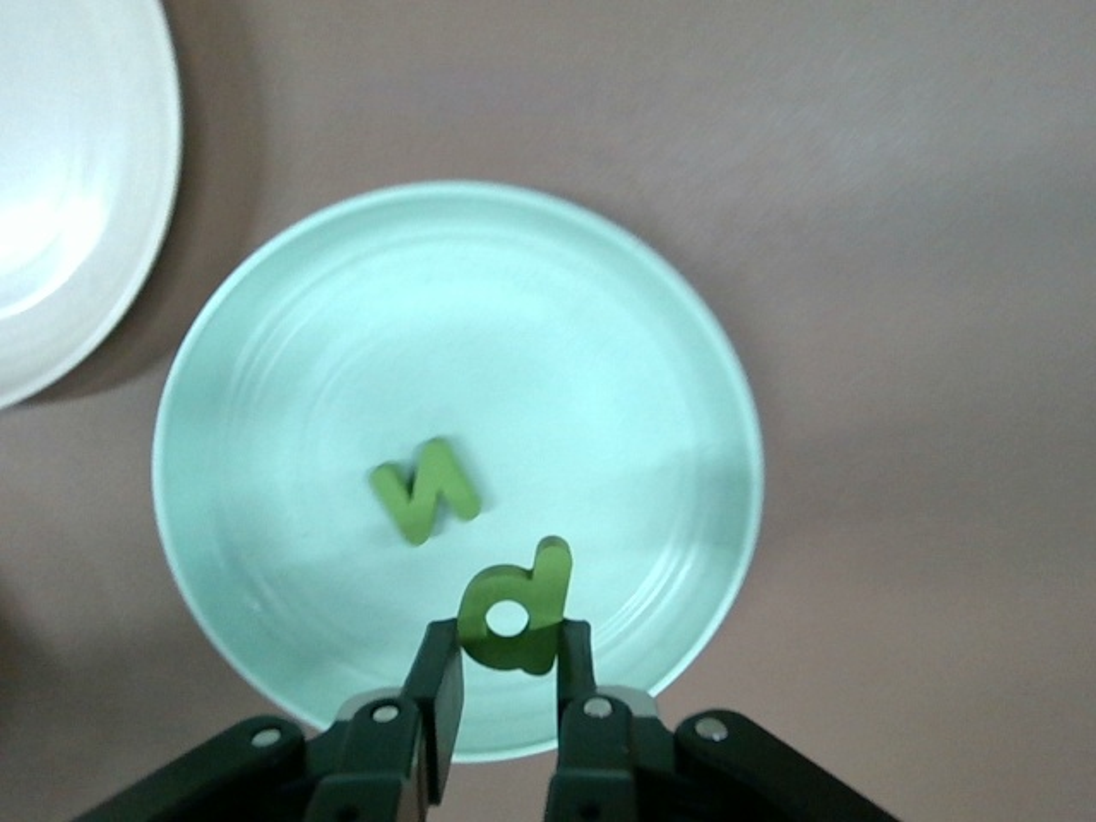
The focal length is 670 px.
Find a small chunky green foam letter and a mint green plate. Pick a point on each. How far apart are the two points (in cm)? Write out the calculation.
Small chunky green foam letter: pixel (439, 478), depth ≈ 23.2 cm
Mint green plate: pixel (488, 317), depth ≈ 22.9 cm
Gap in the image plane ≈ 5.9 cm
Depth gap = 23.2 − 22.9 = 0.3 cm
Total distance = √(gap in the image plane² + depth gap²) = √(5.9² + 0.3²) = 5.9 cm
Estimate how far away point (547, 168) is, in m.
0.225
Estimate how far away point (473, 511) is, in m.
0.236
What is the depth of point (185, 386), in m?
0.212
